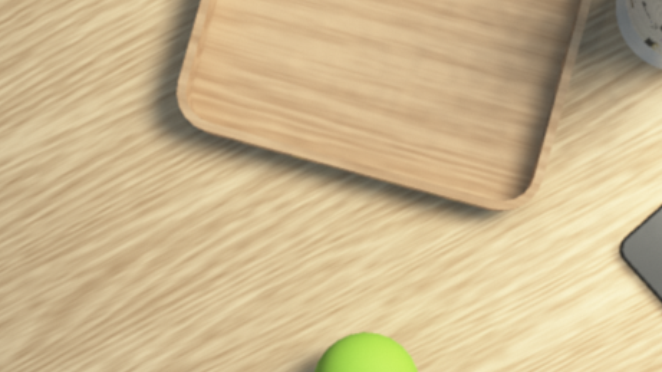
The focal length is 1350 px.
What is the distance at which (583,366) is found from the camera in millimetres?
905

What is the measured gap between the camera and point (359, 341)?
865 millimetres

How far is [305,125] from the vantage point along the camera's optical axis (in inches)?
36.23

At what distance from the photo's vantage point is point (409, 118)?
0.917 meters

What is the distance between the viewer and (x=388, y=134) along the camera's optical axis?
917mm

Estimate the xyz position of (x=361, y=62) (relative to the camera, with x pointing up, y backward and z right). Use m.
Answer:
(0.084, -0.921, 0.021)

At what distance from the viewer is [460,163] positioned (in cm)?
91.4

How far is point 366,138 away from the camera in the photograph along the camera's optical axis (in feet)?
3.011

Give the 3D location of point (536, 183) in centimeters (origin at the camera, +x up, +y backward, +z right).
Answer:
(0.2, -88.5, 13.4)

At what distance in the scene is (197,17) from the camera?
0.902 metres

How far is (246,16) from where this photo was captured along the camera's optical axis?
92.6 centimetres

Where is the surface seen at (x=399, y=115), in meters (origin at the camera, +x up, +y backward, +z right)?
(0.048, -0.917, 0.047)

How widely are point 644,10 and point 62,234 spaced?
413 mm
